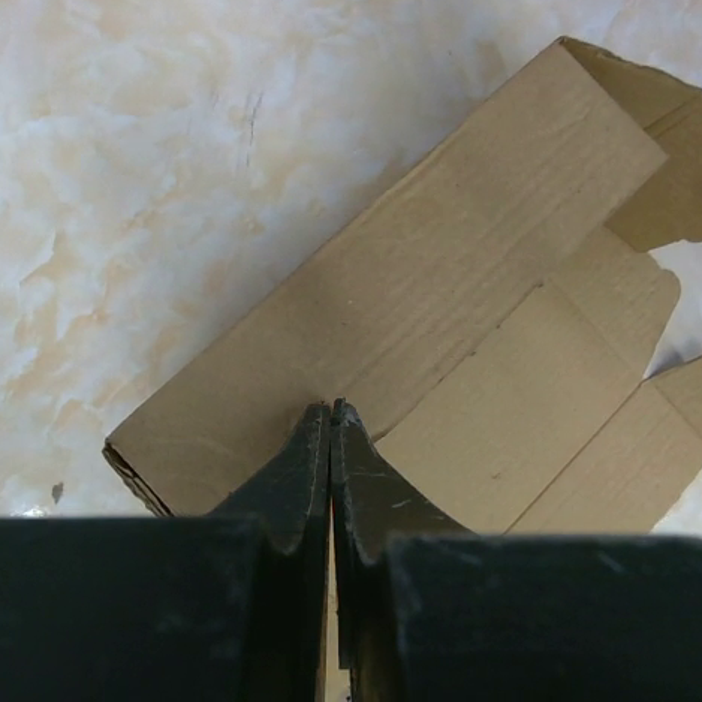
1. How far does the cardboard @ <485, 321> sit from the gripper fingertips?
2.1in.
